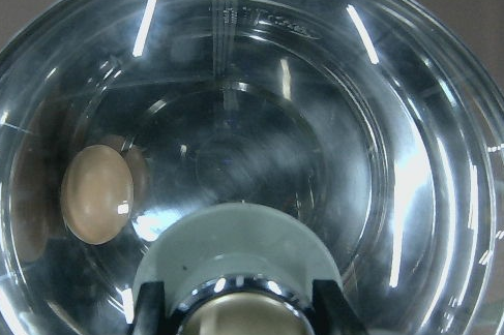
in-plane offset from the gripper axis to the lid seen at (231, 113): Right 0.2 in, up 2.2 in
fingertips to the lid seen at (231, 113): 6.4 in
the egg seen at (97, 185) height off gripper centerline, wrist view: Up 0.6 in
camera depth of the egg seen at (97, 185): 10.8 in
